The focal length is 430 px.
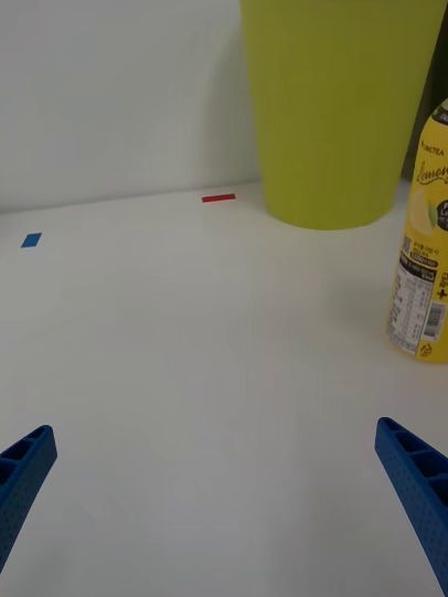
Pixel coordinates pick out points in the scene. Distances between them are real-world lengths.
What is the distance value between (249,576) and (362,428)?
0.369 feet

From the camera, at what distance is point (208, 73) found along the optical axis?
543 mm

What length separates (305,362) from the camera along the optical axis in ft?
1.06

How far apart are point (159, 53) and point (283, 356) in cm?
41.0

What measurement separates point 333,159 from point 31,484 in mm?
409

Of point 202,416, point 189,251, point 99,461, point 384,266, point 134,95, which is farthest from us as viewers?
point 134,95

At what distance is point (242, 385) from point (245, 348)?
1.65 inches

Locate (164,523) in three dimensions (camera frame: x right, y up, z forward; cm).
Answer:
(-3.1, -11.8, 22.3)

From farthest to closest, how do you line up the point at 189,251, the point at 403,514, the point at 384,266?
1. the point at 189,251
2. the point at 384,266
3. the point at 403,514

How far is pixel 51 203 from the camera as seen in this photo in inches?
24.09

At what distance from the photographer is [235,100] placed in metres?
0.56

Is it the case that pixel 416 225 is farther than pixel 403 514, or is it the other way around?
pixel 416 225

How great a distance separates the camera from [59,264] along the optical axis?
1.570 ft

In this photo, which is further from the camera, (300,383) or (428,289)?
(300,383)

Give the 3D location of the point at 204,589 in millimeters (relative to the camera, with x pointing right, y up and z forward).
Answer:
(-9, -134, 193)

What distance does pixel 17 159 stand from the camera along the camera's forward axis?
1.885 feet

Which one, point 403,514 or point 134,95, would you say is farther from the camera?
point 134,95

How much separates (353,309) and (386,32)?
23.4 cm

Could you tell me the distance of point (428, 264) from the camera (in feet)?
0.90

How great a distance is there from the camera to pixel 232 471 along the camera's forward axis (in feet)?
0.81

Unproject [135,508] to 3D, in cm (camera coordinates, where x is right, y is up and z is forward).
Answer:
(-4.9, -11.5, 23.2)

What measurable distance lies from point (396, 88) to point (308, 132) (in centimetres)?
8.7

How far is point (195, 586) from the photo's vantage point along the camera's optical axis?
0.639 ft
